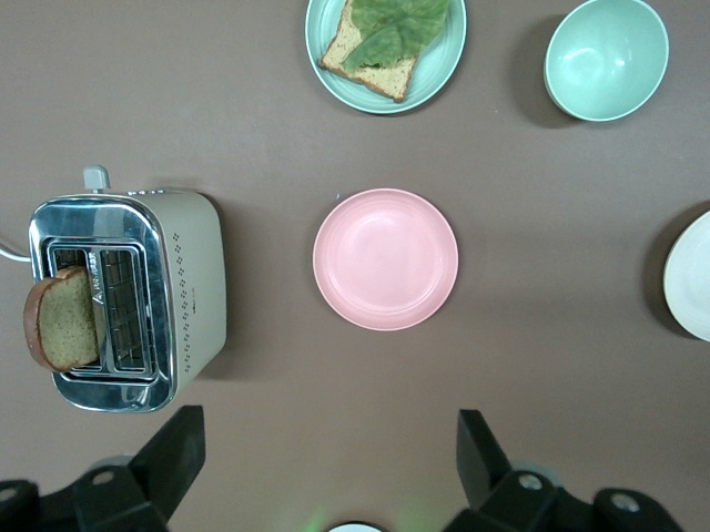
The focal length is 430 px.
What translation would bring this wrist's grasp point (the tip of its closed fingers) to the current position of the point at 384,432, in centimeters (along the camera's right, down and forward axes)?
(5.0, 18.9, 50.1)

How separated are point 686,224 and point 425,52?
412 millimetres

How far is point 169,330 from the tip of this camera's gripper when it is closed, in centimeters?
36.7

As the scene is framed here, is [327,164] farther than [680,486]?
No

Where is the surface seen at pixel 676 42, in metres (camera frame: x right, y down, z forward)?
(0.390, -0.280, 0.525)

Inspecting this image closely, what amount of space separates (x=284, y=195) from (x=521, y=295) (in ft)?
1.19

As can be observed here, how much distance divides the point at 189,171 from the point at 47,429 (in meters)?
0.50

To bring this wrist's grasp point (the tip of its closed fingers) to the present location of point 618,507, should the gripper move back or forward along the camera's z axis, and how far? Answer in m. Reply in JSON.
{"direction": "back", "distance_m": 0.070}

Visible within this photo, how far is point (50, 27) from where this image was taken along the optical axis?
576 millimetres

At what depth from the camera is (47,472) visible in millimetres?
726

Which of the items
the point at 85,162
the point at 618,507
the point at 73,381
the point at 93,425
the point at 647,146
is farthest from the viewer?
the point at 93,425

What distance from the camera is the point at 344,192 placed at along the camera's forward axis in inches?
23.42

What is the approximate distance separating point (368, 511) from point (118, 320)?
0.49 meters

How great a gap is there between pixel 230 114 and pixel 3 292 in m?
0.46

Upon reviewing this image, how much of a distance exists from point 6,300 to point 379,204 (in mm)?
601

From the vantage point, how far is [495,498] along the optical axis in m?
0.10

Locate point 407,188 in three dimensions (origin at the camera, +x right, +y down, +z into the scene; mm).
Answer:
(67, -112, 588)

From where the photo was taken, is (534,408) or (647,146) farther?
(534,408)

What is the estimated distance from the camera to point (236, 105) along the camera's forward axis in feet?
1.90

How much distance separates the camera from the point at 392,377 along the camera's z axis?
64.5 centimetres

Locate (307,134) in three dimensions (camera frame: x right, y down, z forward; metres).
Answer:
(-0.069, -0.185, 0.582)

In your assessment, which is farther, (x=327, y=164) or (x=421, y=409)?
(x=421, y=409)

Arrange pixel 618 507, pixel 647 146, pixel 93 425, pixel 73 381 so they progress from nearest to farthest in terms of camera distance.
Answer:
pixel 618 507, pixel 73 381, pixel 647 146, pixel 93 425

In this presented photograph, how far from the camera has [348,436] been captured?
2.200ft

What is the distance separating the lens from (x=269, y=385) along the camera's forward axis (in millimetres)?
664

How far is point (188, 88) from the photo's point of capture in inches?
22.84

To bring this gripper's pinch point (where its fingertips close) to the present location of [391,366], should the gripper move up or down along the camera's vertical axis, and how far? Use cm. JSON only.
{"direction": "down", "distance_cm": 8.0}
